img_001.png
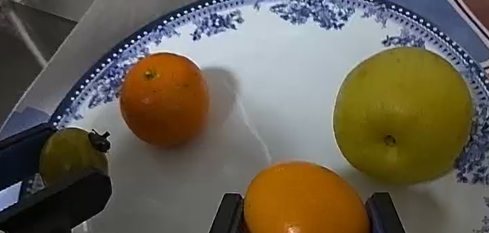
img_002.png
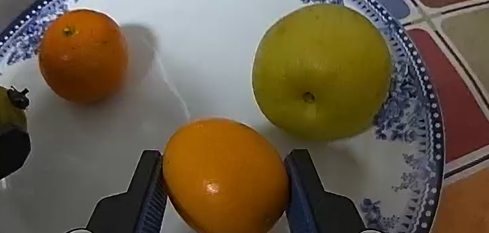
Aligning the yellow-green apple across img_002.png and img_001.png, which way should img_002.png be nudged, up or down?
Down.
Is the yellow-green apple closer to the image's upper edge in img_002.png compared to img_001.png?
Yes.
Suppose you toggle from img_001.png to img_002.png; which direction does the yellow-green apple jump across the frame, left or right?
Left.
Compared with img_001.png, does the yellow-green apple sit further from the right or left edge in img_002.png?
Right.
